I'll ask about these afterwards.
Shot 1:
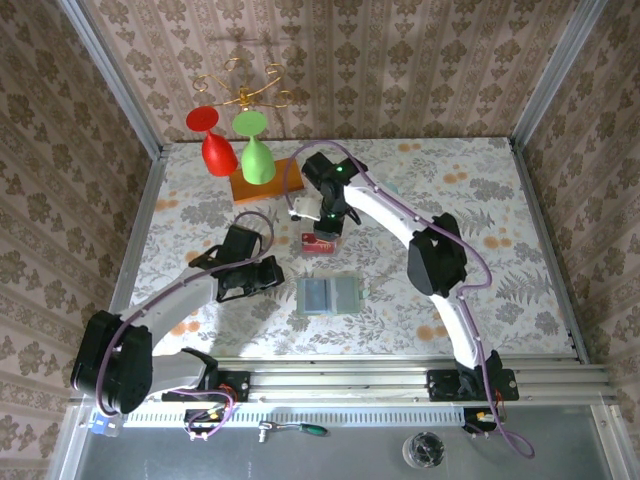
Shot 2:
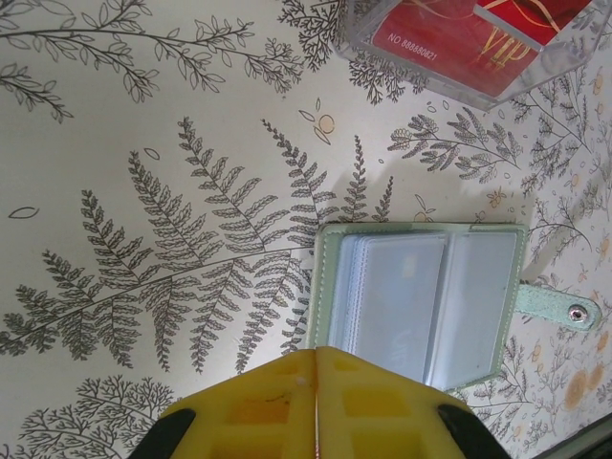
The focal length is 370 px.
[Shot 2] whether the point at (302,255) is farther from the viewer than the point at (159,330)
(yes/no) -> yes
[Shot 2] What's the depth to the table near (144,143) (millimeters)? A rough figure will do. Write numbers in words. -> one hundred seventeen millimetres
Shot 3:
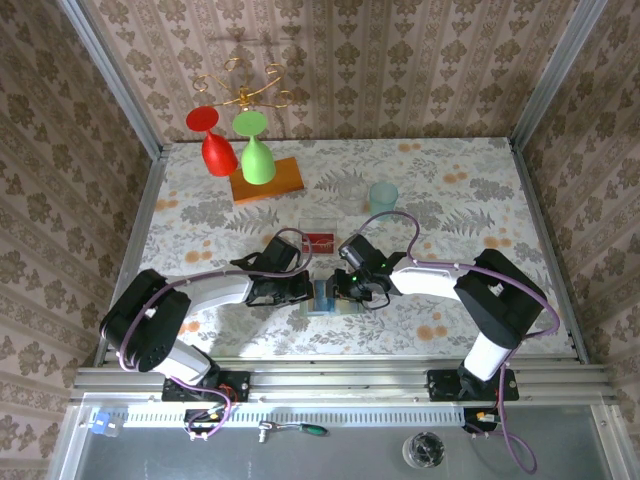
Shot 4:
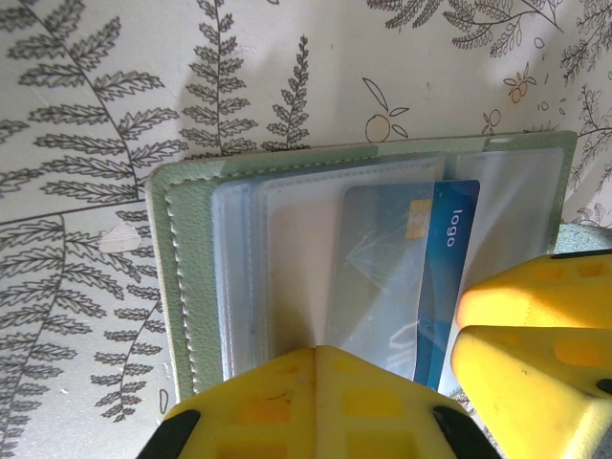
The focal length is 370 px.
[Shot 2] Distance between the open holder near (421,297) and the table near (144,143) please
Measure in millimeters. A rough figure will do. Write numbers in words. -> one hundred thirty-nine millimetres
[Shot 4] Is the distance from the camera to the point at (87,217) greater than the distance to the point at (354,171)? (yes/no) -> no
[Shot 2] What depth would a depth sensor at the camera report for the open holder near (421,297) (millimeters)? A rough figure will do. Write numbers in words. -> one hundred eighty-two millimetres
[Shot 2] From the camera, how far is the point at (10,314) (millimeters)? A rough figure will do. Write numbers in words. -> one hundred seven millimetres
